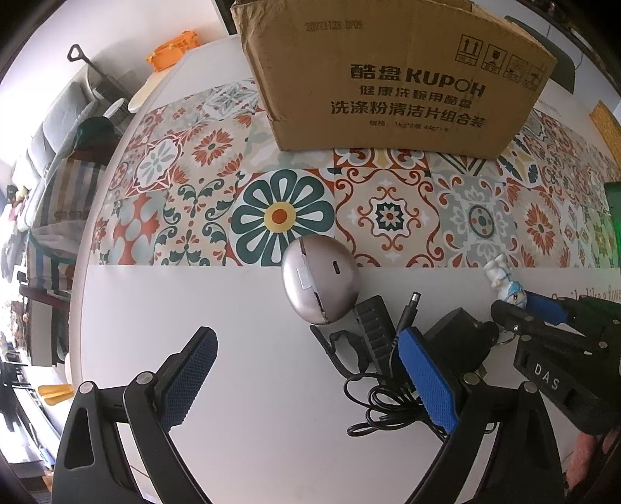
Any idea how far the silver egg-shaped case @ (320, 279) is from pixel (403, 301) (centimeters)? Approximately 6.7 centimetres
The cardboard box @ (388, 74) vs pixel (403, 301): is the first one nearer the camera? Yes
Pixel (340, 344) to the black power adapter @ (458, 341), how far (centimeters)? Approximately 8.3 centimetres
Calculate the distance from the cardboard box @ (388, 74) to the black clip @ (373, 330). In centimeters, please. Approximately 17.0 centimetres
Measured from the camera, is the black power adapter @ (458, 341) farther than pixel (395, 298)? No
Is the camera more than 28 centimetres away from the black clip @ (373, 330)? No
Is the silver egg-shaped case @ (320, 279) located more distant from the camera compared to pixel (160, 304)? No
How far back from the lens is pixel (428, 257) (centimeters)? Approximately 17.1 centimetres
